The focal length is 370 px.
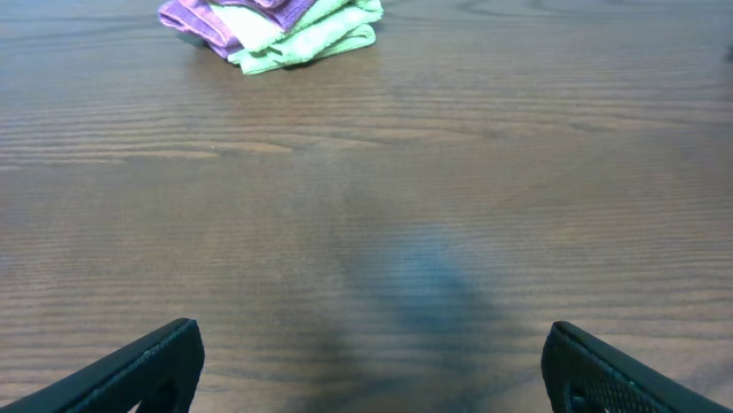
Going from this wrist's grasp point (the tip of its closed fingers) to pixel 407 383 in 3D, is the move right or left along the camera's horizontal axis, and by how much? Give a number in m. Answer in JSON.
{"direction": "right", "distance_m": 0.021}

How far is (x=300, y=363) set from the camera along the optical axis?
20.4 cm

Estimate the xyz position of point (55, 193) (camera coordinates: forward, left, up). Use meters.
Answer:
(0.285, 0.243, 0.011)

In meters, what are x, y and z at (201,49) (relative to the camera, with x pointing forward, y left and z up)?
(0.417, 0.189, 0.178)

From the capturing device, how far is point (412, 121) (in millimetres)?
331

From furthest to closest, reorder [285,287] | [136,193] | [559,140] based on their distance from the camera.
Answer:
[559,140] > [136,193] > [285,287]

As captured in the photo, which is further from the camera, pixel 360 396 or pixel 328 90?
pixel 328 90

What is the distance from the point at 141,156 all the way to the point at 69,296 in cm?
12.6

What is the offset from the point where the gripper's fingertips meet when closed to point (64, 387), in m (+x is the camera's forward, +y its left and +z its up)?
(-0.034, 0.049, 0.004)

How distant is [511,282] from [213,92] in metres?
0.319

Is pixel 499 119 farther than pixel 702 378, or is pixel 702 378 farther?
pixel 499 119

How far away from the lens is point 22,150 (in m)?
0.316

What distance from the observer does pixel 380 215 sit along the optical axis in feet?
0.876

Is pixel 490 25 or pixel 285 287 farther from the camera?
pixel 490 25

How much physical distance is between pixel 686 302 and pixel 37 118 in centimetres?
53.5

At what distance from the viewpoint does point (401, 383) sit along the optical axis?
19.6cm

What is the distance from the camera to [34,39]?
1.446 feet

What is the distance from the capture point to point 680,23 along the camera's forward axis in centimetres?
43.4

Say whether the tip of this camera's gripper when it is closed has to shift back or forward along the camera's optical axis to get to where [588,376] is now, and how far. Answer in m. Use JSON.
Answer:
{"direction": "back", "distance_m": 0.020}

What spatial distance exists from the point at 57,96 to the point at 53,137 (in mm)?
66

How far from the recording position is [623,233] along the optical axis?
253mm

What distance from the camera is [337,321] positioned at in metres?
0.218

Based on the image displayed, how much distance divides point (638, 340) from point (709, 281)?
70 mm

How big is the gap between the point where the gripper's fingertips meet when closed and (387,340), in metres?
0.123

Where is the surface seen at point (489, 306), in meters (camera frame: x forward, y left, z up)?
(0.222, -0.072, -0.059)

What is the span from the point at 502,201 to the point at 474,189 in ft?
0.071

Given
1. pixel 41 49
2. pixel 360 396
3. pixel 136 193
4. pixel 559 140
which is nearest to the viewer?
pixel 360 396
